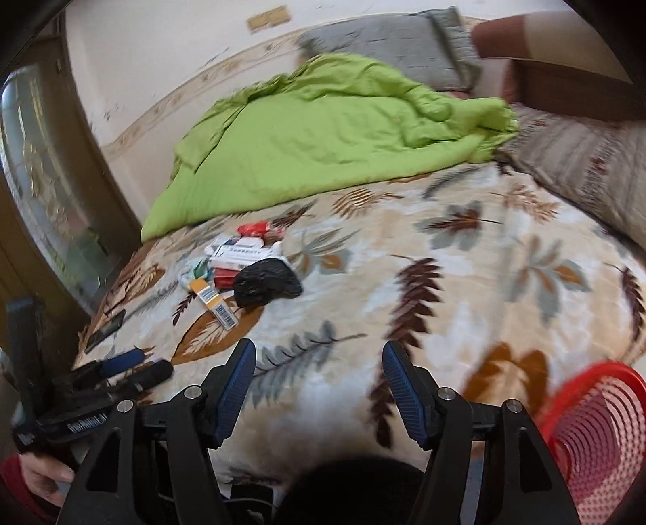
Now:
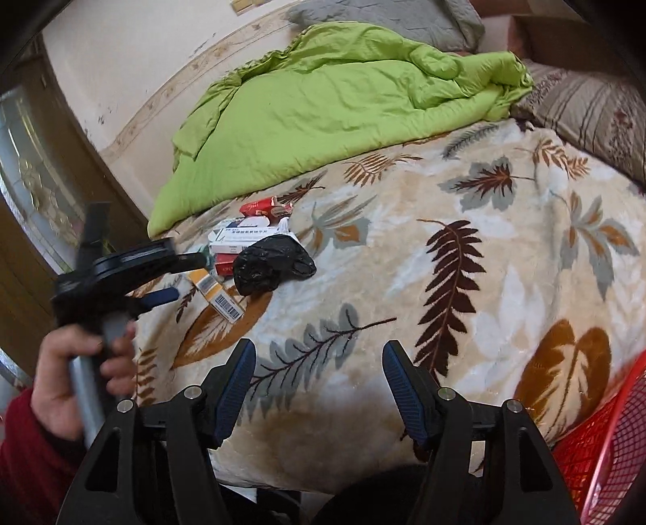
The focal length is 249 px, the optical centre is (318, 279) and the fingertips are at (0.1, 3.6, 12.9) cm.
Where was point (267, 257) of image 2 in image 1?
[264, 277]
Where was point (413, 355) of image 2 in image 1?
[375, 362]
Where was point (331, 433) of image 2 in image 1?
[311, 422]
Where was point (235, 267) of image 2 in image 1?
[234, 283]
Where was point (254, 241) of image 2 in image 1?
[250, 261]
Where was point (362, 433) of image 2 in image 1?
[336, 423]
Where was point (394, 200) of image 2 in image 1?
[374, 236]
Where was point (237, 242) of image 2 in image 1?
[234, 259]
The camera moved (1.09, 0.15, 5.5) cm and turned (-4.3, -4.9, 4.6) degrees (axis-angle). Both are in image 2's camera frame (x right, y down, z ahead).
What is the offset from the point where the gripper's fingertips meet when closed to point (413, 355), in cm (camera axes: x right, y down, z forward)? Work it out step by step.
In image 1: (375, 362)
Lens distortion: small
Without the rotation = (375, 362) rotated by (4.3, 4.9, -4.6) degrees = (402, 338)
Shift in y = 338 - 355 = -17 px
Pixels from centre = 338 - 279 = 59 px
Depth = (focal length * move down - pixels from centre * move ahead) / shift = (249 * 0.15 - 59 * 5.5) / (-17) = (37.35 - 324.5) / (-17) = -287.15 / (-17) = 16.9 cm
Right of the camera: about 7.0 cm
Down from the camera: about 5.6 cm
Offset = (right, down, depth) - fingertips = (7.0, 5.6, 16.9) - (0.1, 3.6, 12.9) = (6.9, 2.0, 4.0) cm
Between the fingers? no
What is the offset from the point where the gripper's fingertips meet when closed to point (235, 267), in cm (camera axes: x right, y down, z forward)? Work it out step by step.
In image 1: (234, 283)
Lens distortion: small
Without the rotation = (234, 283) rotated by (4.3, 4.9, -4.6) degrees = (257, 270)
Shift in x = 257 - 235 = 22 px
Pixels from centre = 257 - 318 = -61 px
Depth = (focal length * move right - pixels from centre * move ahead) / shift = (249 * 1.09 - (-61) * 5.5) / 22 = (271.41 - (-335.5)) / 22 = 606.91 / 22 = 27.6 cm
Right of the camera: about -9.7 cm
Down from the camera: about -1.4 cm
Offset = (right, down, depth) - fingertips = (-9.7, -1.4, 27.6) - (0.1, 3.6, 12.9) = (-9.8, -5.0, 14.7) cm
Between the fingers? no
